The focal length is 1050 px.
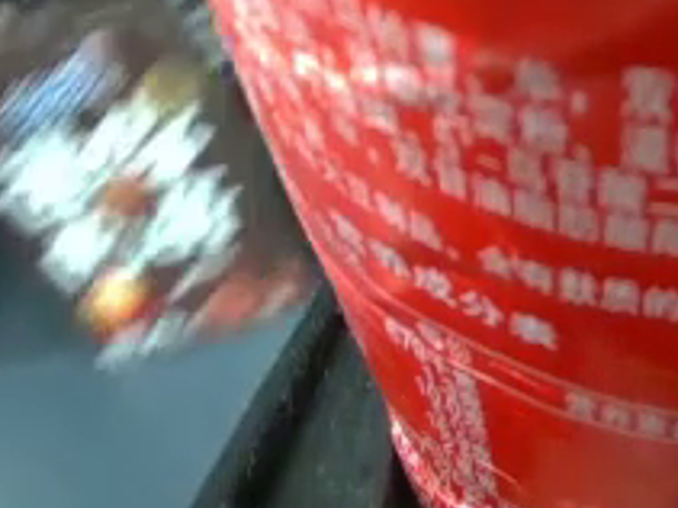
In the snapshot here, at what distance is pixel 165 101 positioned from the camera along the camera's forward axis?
0.355m

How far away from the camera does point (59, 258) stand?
392 millimetres

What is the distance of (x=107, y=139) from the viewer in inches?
14.26

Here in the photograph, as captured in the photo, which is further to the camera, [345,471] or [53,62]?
[53,62]

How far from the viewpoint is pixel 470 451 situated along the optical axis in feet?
0.225

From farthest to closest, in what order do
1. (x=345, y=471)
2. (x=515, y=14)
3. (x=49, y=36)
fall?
(x=49, y=36) → (x=345, y=471) → (x=515, y=14)

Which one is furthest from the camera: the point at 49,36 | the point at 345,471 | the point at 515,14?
the point at 49,36

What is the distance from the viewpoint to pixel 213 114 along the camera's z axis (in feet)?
1.189

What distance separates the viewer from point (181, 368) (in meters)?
0.429

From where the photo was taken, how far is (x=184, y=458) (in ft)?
1.310

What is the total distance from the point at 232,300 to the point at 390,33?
1.240ft

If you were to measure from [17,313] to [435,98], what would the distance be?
45.6cm

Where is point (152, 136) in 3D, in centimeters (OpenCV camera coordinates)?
(-5.7, -3.8, 36.4)

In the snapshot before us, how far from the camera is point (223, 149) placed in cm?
37.2

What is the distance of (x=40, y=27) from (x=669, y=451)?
313 mm

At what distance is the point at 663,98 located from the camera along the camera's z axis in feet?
0.127

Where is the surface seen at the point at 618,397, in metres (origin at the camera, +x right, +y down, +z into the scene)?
(0.015, 0.008, 0.055)

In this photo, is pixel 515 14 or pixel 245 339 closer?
pixel 515 14

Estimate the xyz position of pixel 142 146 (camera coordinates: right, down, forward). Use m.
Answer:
(-0.060, -0.035, 0.365)

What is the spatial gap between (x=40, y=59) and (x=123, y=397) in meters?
0.141

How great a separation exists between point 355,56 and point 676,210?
0.049ft
